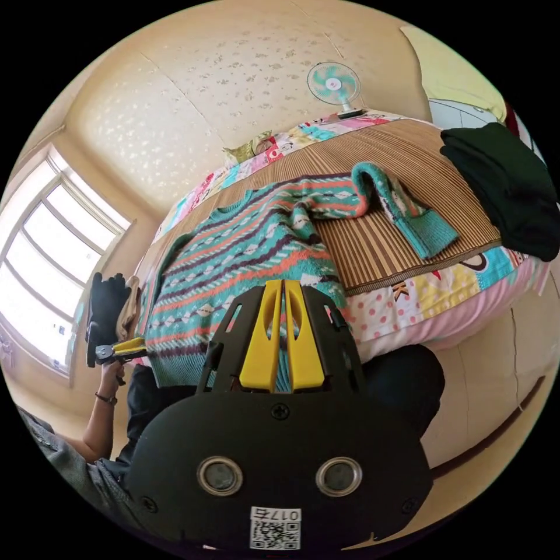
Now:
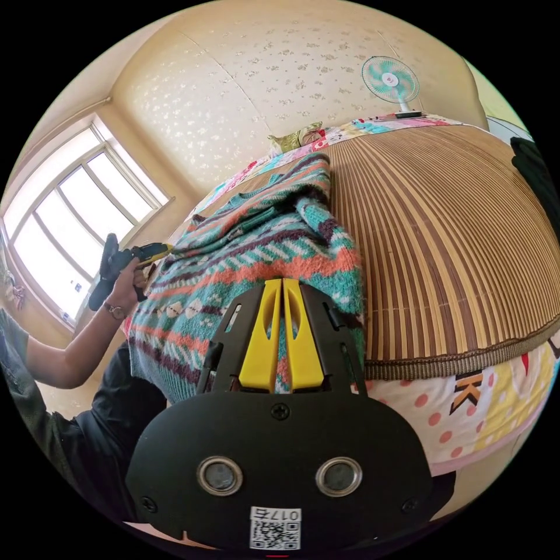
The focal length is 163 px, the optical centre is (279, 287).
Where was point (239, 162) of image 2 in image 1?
[196, 176]
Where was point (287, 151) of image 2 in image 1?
[243, 162]
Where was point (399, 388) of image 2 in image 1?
[364, 296]
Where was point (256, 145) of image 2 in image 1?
[211, 158]
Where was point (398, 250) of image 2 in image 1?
[349, 238]
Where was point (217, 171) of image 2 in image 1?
[176, 188]
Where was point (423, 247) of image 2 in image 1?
[362, 233]
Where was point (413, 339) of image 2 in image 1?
[364, 276]
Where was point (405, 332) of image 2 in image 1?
[359, 274]
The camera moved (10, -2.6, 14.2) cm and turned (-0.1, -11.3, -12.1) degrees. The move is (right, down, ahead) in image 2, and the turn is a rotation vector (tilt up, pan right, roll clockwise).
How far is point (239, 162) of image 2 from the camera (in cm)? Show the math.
In image 1: (196, 176)
Lens distortion: too large to triangulate
Estimated depth ≈ 171.0 cm
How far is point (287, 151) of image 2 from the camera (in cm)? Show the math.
In image 1: (243, 162)
Lens distortion: too large to triangulate
Estimated depth ≈ 121.8 cm
